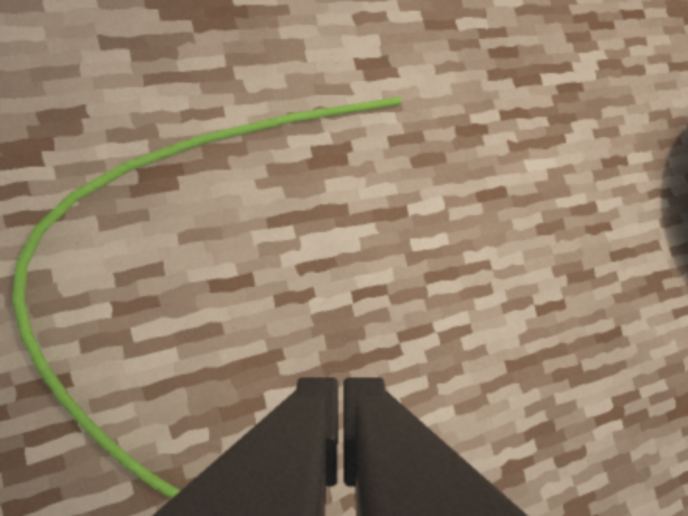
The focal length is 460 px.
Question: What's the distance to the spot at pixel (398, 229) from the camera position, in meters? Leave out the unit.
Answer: 0.319

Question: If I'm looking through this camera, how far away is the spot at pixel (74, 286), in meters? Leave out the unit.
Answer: 0.257

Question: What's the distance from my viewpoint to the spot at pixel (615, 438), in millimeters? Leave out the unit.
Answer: 341

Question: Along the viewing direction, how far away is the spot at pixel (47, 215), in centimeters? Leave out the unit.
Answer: 25.5

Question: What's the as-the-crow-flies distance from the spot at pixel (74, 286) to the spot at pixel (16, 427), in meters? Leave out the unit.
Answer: 0.079

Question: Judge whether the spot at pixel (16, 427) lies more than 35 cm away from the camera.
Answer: No.

